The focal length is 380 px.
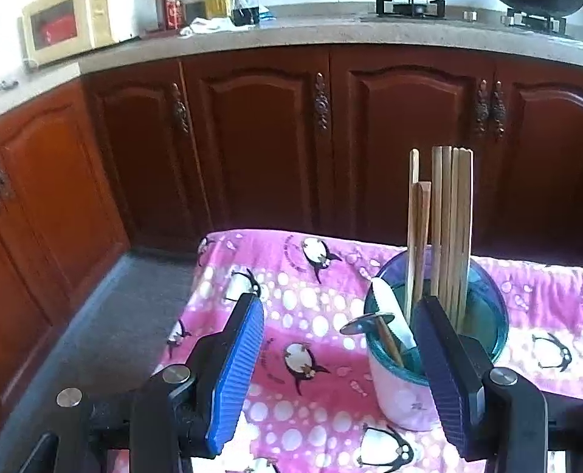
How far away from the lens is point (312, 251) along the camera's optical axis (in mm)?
472

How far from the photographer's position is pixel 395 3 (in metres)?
0.915

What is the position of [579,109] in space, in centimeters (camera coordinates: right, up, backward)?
(71.9, 31.8, -70.1)

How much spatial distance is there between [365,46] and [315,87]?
0.161 meters

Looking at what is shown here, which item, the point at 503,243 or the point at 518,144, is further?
the point at 503,243

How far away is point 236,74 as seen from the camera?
888mm

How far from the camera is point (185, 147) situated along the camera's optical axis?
3.447 feet

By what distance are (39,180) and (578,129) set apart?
1.486 meters

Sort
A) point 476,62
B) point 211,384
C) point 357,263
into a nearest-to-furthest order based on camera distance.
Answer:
1. point 211,384
2. point 357,263
3. point 476,62

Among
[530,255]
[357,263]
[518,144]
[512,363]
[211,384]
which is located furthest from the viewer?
[530,255]

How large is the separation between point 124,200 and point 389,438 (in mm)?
1205

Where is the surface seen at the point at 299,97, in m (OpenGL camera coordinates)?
(0.015, 0.346, -0.890)

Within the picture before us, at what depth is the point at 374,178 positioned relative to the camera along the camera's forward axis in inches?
38.55

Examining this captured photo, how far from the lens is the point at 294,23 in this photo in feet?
2.682

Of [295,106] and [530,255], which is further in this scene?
[530,255]

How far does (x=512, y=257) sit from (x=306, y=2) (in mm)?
1164

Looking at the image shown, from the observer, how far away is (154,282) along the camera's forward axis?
4.297 feet

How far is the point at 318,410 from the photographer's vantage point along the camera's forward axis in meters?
0.344

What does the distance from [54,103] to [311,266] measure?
956 millimetres

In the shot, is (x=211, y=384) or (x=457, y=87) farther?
(x=457, y=87)

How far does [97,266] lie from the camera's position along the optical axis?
121.2 cm

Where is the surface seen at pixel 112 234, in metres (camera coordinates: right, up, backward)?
(-0.664, 0.000, -1.273)

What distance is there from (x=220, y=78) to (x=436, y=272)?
805 mm
